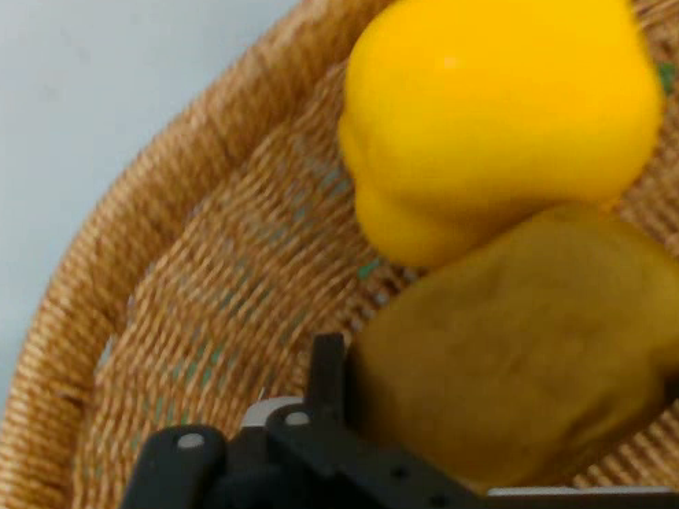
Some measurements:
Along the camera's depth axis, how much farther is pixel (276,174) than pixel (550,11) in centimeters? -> 5.9 centimetres.
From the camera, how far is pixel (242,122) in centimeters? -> 22.1 centimetres.
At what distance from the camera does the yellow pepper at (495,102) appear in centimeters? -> 17.5 centimetres.
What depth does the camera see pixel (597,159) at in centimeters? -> 17.6 centimetres.
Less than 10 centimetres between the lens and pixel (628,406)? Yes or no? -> No.
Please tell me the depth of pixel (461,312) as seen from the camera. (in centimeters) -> 16.8 centimetres.
